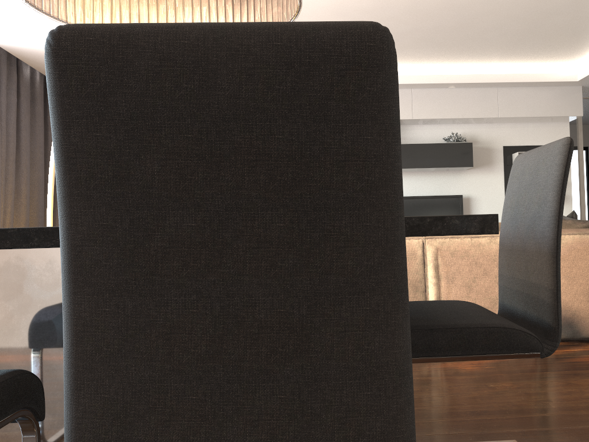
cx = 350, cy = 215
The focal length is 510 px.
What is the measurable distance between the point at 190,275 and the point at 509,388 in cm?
204

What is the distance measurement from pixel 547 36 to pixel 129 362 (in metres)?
5.75

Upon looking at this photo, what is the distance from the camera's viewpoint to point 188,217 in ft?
1.81

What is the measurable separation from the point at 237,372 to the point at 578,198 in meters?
7.64

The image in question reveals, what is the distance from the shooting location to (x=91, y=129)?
21.0 inches

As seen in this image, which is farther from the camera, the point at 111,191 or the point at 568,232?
the point at 568,232

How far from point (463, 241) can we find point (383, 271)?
2615 mm

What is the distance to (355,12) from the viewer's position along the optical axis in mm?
4628

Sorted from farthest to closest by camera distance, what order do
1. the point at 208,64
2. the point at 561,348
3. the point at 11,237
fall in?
the point at 561,348 → the point at 11,237 → the point at 208,64

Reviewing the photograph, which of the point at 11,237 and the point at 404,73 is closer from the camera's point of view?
the point at 11,237

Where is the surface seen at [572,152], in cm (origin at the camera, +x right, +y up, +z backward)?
(58, 16, -132)

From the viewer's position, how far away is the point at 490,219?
0.99 m

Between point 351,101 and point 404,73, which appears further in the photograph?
point 404,73

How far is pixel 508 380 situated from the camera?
93.2 inches

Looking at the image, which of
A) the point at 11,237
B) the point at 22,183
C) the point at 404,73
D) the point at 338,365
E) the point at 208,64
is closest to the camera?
the point at 208,64

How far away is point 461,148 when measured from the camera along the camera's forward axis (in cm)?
660

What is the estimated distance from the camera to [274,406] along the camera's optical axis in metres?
0.57

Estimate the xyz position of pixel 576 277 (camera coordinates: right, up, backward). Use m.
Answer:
(1.34, -0.36, -2.99)

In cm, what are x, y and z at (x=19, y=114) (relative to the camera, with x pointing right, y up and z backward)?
(-349, 107, -534)

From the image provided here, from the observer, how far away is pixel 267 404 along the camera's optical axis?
568 mm

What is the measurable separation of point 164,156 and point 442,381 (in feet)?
6.92

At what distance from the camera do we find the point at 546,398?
2.11 m

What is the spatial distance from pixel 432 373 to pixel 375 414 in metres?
2.05
